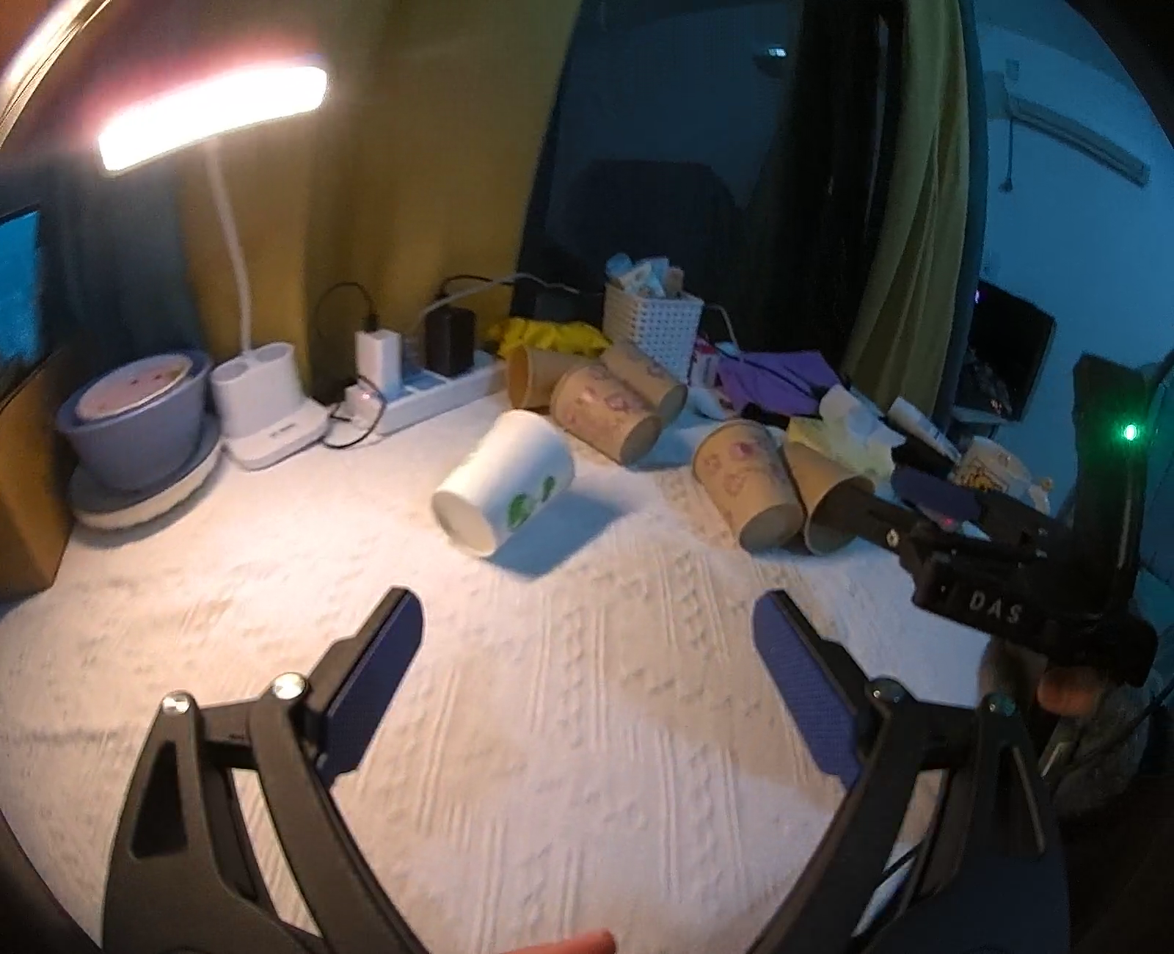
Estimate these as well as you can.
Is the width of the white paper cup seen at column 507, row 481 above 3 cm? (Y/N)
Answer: Y
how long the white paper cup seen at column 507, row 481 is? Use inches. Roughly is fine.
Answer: ~4 in
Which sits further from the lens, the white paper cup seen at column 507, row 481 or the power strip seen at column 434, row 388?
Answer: the power strip
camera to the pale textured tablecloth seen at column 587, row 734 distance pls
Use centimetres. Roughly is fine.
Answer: ~19 cm
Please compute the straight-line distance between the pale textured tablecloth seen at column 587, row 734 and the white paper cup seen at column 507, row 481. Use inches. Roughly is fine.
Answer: ~6 in
